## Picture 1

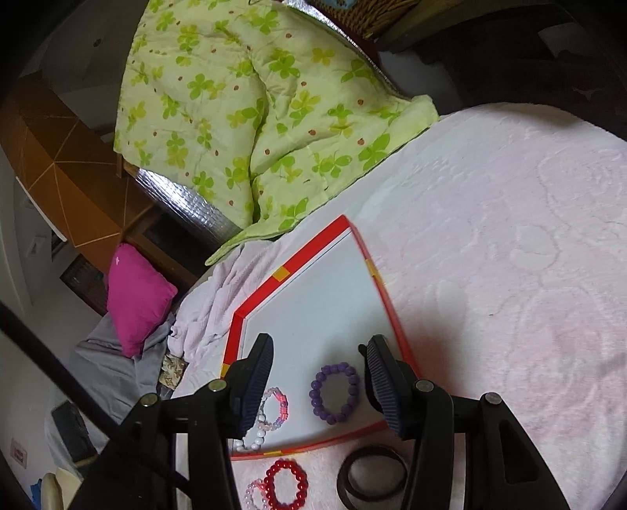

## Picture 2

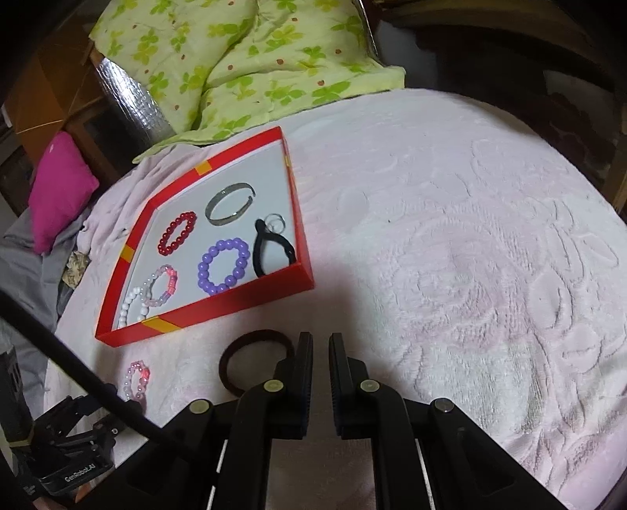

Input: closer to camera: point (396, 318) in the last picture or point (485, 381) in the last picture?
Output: Point (485, 381) in the last picture.
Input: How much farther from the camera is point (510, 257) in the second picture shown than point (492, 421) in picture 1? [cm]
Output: 8.5 cm.
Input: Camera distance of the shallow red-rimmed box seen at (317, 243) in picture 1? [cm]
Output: 35.2 cm.
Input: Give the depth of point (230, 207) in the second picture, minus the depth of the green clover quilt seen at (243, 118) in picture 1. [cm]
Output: -36.0 cm.
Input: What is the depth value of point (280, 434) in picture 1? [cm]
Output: 21.0 cm.
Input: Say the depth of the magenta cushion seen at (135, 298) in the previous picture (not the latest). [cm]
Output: 69.9 cm.
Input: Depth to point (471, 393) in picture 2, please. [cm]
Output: 10.3 cm.
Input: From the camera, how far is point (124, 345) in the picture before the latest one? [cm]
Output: 67.8 cm.
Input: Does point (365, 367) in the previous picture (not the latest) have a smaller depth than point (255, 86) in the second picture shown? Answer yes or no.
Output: Yes.
